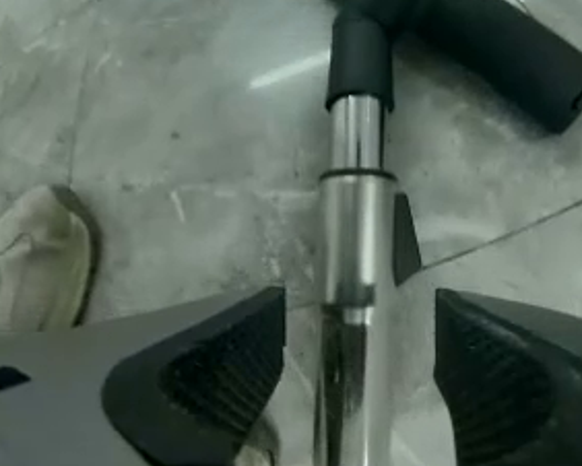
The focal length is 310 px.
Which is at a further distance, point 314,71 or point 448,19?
point 314,71

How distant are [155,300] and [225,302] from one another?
0.396 feet

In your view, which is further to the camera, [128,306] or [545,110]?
[128,306]

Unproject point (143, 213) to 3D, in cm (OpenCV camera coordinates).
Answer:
(-10.4, -1.0, 22.1)

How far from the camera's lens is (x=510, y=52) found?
0.398 ft

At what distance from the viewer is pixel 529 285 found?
13.6cm

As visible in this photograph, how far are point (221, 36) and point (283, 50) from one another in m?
0.063

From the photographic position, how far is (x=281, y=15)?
0.672 feet

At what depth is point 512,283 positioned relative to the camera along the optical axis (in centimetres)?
13.9

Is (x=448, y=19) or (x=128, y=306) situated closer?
(x=448, y=19)

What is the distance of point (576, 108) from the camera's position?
11.3cm

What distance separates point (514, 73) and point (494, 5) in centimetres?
4.3

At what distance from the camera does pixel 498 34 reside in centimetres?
12.1

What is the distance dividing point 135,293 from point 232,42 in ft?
0.643

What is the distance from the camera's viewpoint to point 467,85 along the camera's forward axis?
15.3 cm

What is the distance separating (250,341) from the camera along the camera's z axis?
0.108 metres

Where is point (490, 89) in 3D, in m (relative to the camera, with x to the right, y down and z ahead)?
(0.119, -0.081, 0.148)

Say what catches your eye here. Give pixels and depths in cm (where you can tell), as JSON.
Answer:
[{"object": "chrome wand", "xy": [351, 223]}, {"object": "black floor nozzle", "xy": [442, 17], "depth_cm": 13.3}]
